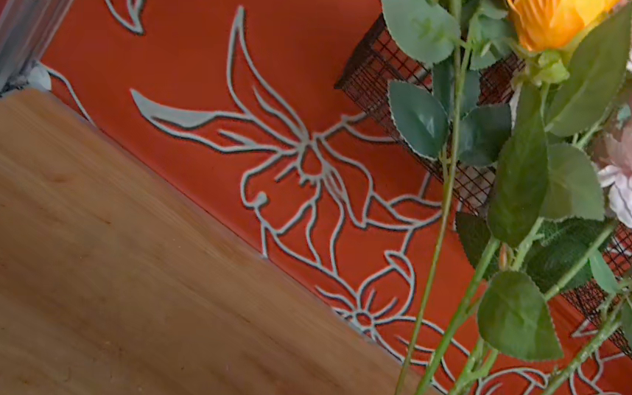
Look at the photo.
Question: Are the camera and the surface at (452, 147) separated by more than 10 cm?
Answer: yes

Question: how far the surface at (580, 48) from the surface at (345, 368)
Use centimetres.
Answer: 49.7 cm

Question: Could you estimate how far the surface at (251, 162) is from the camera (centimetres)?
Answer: 64.7 cm

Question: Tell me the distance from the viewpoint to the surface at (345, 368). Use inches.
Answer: 24.6 in

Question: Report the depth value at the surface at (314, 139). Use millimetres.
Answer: 615 mm

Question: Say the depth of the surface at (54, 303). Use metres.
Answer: 0.479 m

